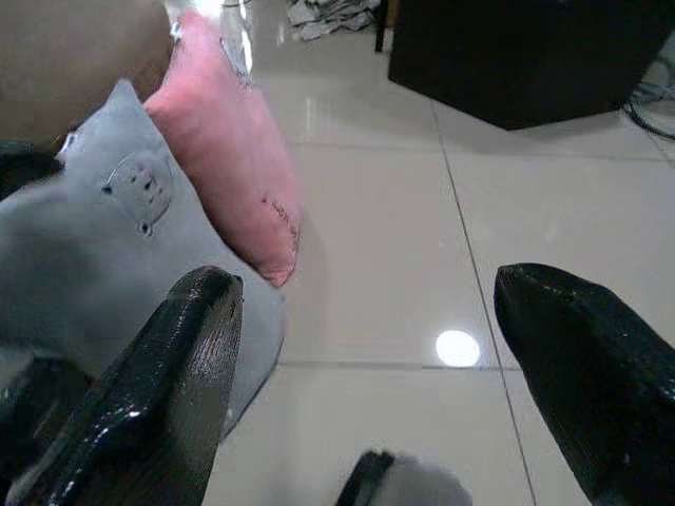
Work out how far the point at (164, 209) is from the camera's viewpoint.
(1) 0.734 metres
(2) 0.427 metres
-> 2
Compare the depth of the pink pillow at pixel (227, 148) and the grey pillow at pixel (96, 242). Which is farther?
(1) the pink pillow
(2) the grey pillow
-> 1
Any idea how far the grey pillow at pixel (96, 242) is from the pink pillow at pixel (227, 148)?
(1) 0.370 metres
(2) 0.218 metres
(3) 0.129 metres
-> 2
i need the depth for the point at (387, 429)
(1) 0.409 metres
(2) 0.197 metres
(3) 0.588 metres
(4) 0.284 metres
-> 3
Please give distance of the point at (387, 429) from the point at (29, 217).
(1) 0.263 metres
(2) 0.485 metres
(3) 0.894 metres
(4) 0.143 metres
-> 2
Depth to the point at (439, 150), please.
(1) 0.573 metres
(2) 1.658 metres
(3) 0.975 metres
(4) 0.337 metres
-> 3
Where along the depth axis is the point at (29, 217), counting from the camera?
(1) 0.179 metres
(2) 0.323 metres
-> 2
